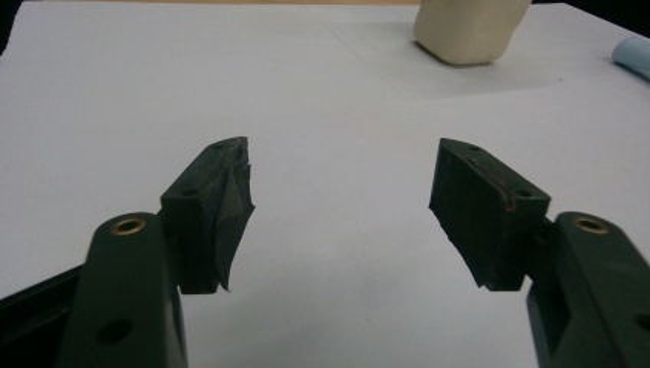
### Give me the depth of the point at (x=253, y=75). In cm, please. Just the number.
27.1

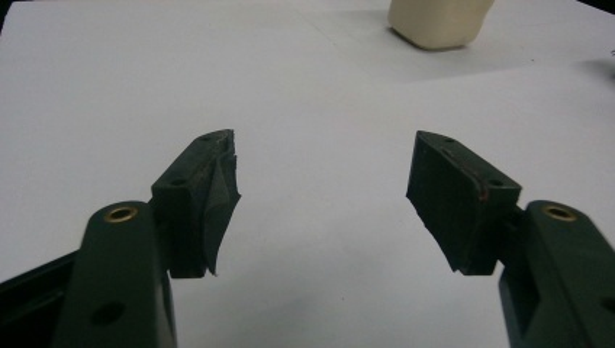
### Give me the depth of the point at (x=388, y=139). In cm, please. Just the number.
21.6

